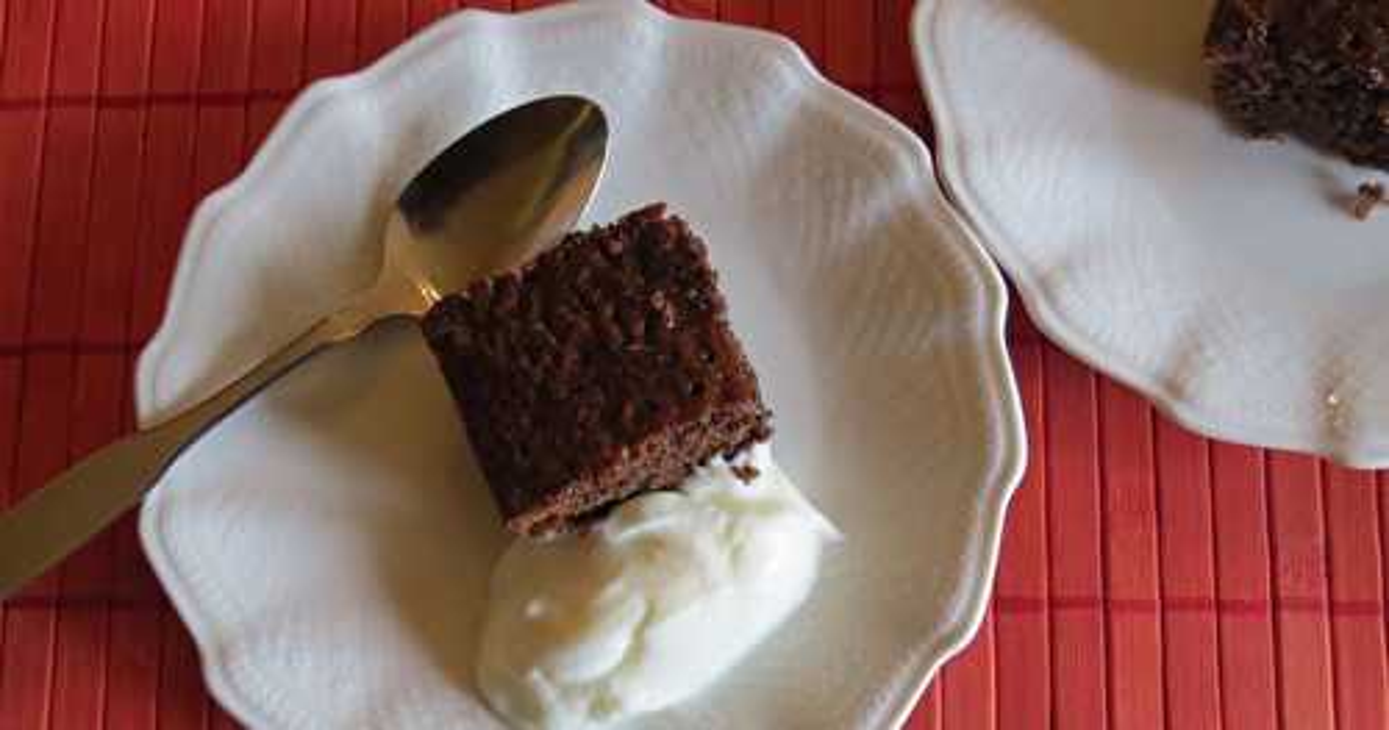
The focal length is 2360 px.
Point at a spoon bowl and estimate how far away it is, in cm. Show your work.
Position in the image: (498, 195)
Endpoints: (384, 276), (601, 115)
Span in pixels = sqrt((601 - 384)**2 + (276 - 115)**2) = 270 px
Actual span ~ 5.4 cm
Distance from the camera = focal length * actual span / span in pixels = 2360 * 5.4 / 270 = 47.2 cm
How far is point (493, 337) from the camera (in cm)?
44.8
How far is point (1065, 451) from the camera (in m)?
0.479
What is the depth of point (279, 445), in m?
0.463
